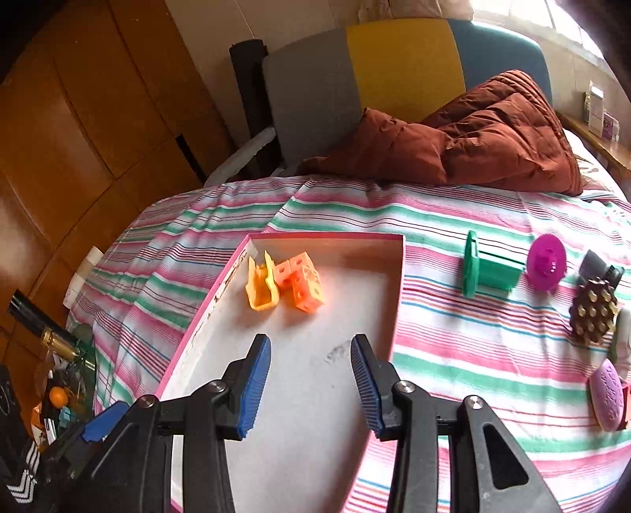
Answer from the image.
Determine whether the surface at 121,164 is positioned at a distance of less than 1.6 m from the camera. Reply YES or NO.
YES

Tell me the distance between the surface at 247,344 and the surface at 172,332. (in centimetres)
Best guess: 13.3 cm.

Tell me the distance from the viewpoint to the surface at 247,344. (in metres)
Estimated at 0.227 m.

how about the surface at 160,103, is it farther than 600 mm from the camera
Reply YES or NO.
YES

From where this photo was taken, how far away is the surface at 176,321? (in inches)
Approximately 11.4 in.

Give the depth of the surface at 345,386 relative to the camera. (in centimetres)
The surface at 345,386 sits about 17.4 cm away.

